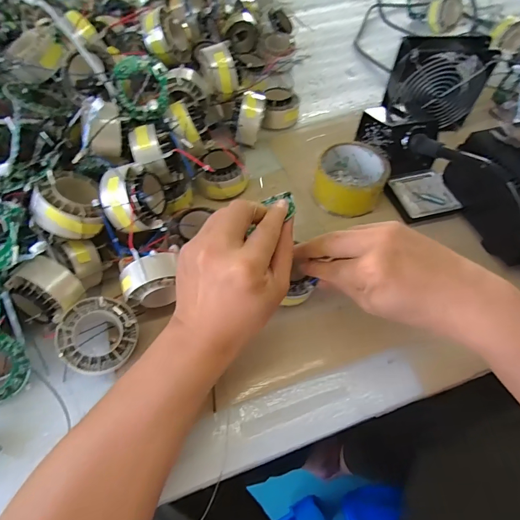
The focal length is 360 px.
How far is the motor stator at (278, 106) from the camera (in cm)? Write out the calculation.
Edges: (279, 86), (279, 130)
Real size ≈ 6.6 cm
Size in pixels = 130 − 86 = 44 px
Depth = focal length × real size / size in pixels = 360 × 6.6 / 44 = 54.0 cm
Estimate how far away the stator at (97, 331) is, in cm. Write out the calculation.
Edges: (54, 336), (139, 336)
Real size ≈ 7.6 cm
Size in pixels = 139 − 54 = 85 px
Depth = focal length × real size / size in pixels = 360 × 7.6 / 85 = 32.2 cm
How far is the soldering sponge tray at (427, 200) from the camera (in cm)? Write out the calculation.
Edges: (385, 187), (461, 208)
Real size ≈ 9.8 cm
Size in pixels = √((461 − 385)² + (208 − 187)²) = 79 px
Depth = focal length × real size / size in pixels = 360 × 9.8 / 79 = 44.7 cm
